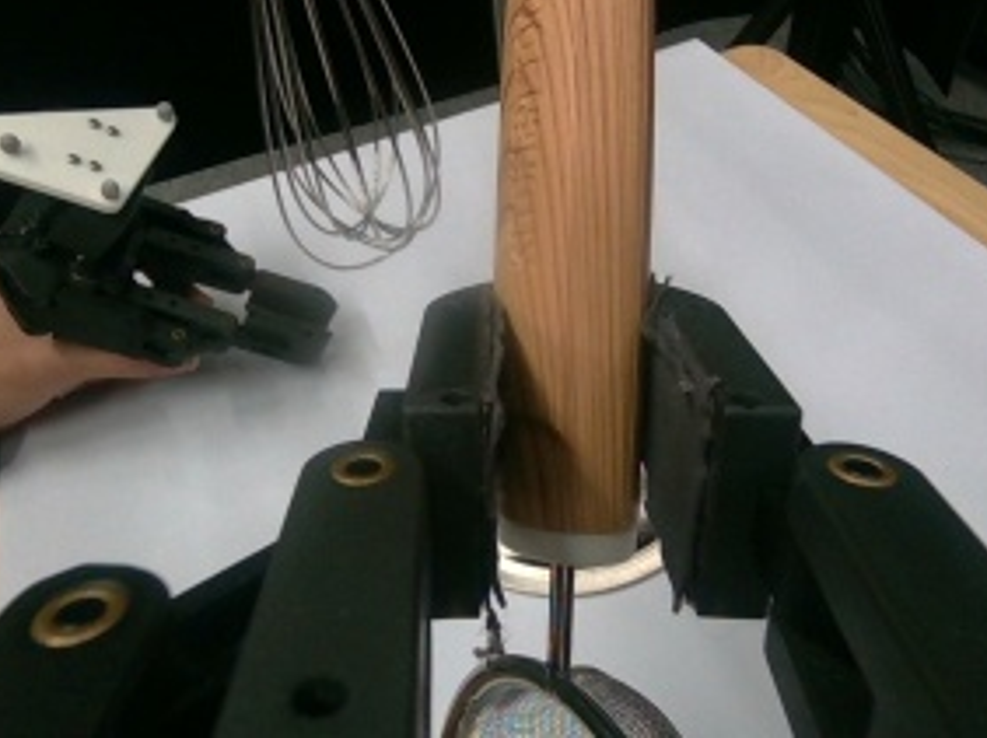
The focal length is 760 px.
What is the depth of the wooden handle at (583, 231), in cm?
9.6
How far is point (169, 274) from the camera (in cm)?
35.4
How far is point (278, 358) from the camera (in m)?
0.36
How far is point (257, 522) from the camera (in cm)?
32.7
